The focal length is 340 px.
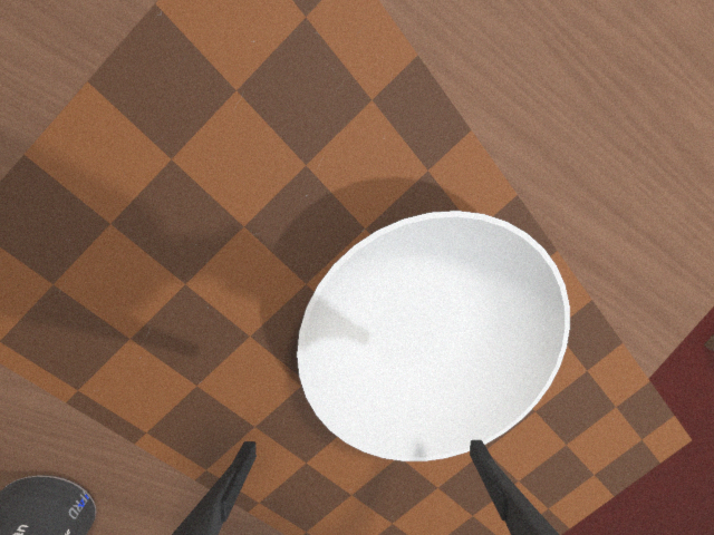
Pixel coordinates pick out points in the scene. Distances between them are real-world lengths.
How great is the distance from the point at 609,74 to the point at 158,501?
0.438 metres

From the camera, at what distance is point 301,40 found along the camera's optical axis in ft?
0.604

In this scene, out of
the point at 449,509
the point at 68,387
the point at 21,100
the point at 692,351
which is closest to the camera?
the point at 21,100

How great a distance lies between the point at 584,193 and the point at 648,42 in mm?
93

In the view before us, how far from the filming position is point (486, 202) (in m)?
0.224

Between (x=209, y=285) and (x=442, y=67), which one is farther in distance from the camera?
(x=209, y=285)

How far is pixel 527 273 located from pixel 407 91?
0.430ft

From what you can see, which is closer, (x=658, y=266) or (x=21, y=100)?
(x=21, y=100)

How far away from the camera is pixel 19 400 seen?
226 millimetres

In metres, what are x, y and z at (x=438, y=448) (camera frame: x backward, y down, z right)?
(-0.229, 0.123, 0.055)

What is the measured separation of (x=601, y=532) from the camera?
5.160 ft

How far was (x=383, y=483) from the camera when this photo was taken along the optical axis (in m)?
0.287

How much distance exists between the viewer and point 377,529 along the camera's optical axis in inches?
11.92

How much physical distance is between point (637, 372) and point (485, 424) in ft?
0.518

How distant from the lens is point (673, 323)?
0.276 metres

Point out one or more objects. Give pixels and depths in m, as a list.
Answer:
- bowl [433,336]: 0.245 m

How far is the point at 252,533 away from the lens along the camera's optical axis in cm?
28.7

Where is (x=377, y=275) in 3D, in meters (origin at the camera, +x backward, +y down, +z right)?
(-0.224, 0.006, 0.014)
